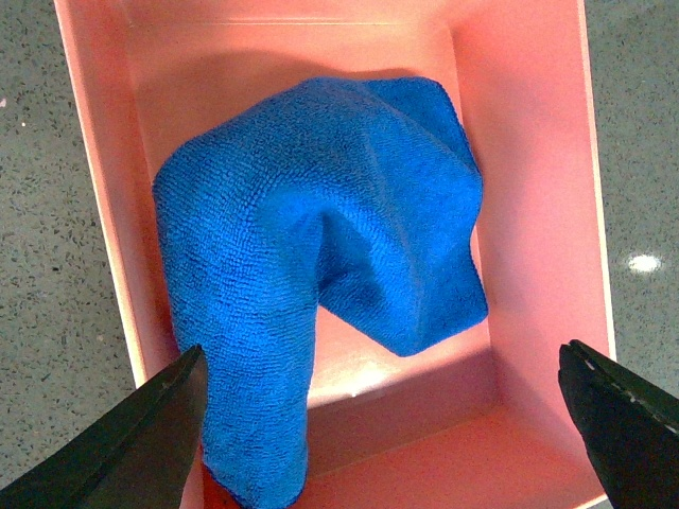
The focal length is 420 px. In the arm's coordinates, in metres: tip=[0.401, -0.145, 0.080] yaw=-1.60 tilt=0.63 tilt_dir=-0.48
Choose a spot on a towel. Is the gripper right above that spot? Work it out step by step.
Towel: pixel (309, 244)
Where the gripper would land: (293, 316)
Gap right in the picture ≈ 0.007 m
Gap up in the picture ≈ 0.032 m
Picture right, in the arm's axes = (cos(yaw), sin(yaw)) = (cos(-1.60), sin(-1.60)) = (-0.029, -1.000)
Picture up, in the arm's axes = (-sin(yaw), cos(yaw)) = (1.000, -0.029)
Move = gap right · picture right + gap up · picture up = 0.007 · (-0.029, -1.000) + 0.032 · (1.000, -0.029) = (0.032, -0.008) m
Target = tip + move = (0.401, -0.145) + (0.032, -0.008) = (0.433, -0.153) m
Distance to move = √(0.032² + (-0.008)²) = 0.033 m
Lined up (within 0.02 m)? 0.033 ≥ 0.02, so no
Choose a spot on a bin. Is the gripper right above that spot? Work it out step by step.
Bin: pixel (530, 191)
Where the gripper would land: (293, 316)
Gap right in the picture ≈ 0.145 m
Gap up in the picture ≈ 0.070 m
Picture right, in the arm's axes = (cos(yaw), sin(yaw)) = (cos(-1.60), sin(-1.60)) = (-0.029, -1.000)
Picture up, in the arm's axes = (-sin(yaw), cos(yaw)) = (1.000, -0.029)
Move = gap right · picture right + gap up · picture up = 0.145 · (-0.029, -1.000) + 0.070 · (1.000, -0.029) = (0.066, -0.147) m
Target = tip + move = (0.401, -0.145) + (0.066, -0.147) = (0.467, -0.292) m
Distance to move = √(0.066² + (-0.147)²) = 0.161 m
Lined up (within 0.02 m)? 0.161 ≥ 0.02, so no
